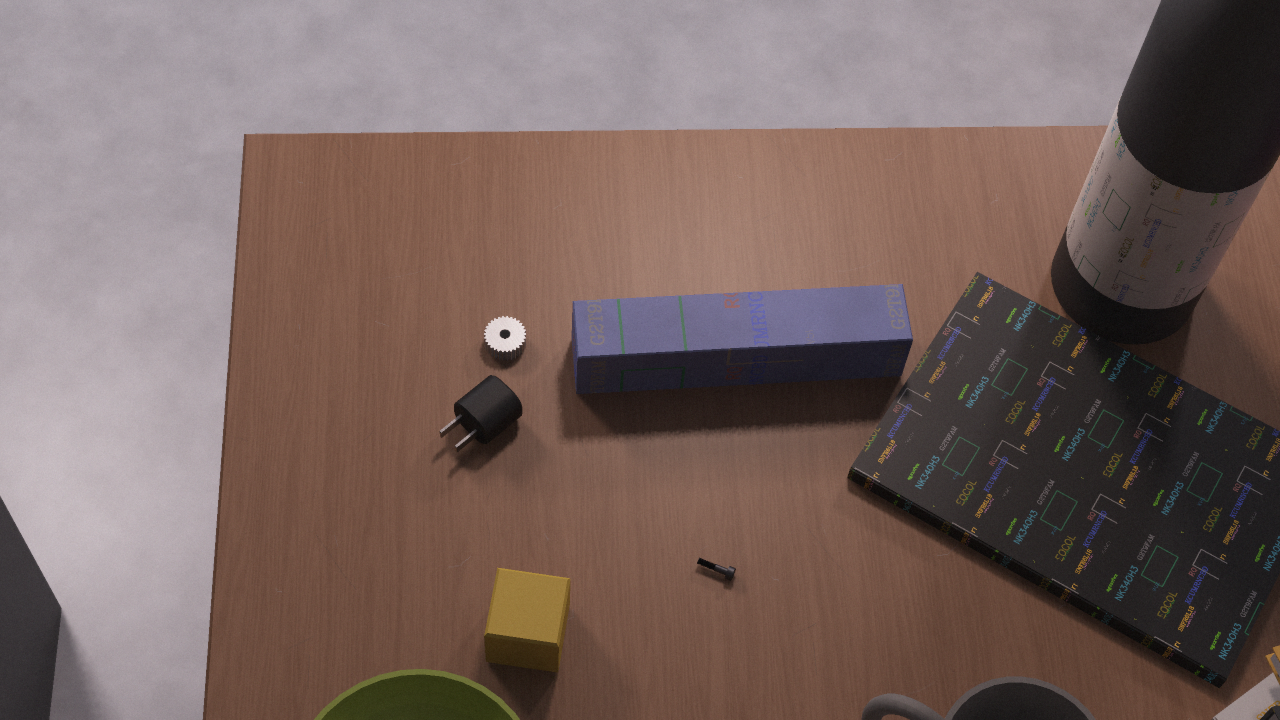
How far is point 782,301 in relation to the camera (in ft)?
3.603

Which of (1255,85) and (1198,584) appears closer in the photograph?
(1255,85)

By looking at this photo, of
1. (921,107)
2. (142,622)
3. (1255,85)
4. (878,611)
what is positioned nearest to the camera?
(1255,85)

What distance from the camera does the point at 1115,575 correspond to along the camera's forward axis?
1055 mm

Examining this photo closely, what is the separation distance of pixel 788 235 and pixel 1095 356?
195mm

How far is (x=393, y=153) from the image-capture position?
3.903 feet

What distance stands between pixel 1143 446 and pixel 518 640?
0.374m

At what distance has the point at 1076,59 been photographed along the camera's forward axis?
2.228 metres

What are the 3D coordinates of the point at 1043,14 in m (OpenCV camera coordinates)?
(0.471, -0.403, 2.259)

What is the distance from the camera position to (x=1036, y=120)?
7.154 ft

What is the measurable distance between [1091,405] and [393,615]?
412 mm

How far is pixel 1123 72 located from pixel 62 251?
1196 mm

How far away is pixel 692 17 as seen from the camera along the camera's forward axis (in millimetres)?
2234

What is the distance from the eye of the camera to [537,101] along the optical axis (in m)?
2.163

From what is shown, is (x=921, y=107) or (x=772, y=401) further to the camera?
(x=921, y=107)

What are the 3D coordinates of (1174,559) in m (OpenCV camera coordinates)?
(0.293, 0.109, 1.061)

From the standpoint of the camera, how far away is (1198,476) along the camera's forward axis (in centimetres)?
108.8
